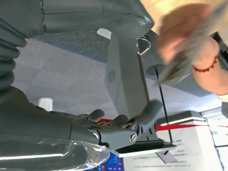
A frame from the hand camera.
The 3D distance between pixel <117, 77> and pixel <109, 68> comes to 0.14 m.
Looking through the camera, pixel <97, 66> is about 1.96 m away.
Going straight from pixel <97, 66> to pixel <79, 77> covers 0.37 m.
The depth at pixel <156, 74> is 2.31 m.
